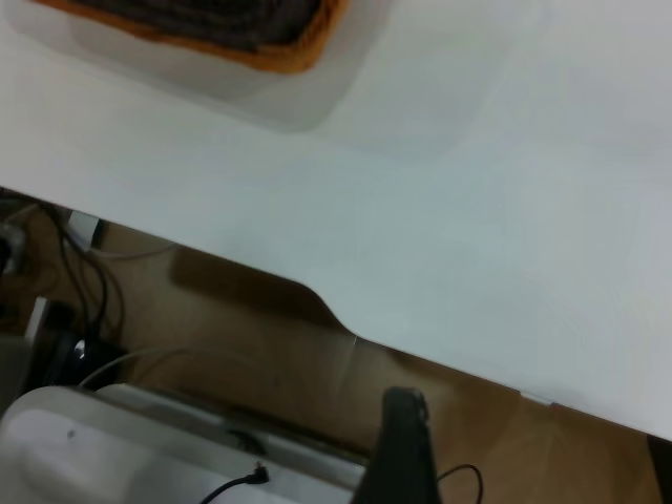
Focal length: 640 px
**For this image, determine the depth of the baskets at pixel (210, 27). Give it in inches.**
15.5 inches.

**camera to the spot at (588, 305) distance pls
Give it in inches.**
17.5 inches.

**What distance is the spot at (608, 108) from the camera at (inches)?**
18.2 inches.

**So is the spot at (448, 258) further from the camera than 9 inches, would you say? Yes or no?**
Yes.

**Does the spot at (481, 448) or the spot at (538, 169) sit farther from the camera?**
The spot at (481, 448).

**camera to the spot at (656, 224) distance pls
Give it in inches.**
17.5 inches.

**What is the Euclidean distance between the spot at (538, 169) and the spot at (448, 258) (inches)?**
3.6 inches.

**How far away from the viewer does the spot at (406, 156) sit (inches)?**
18.8 inches.

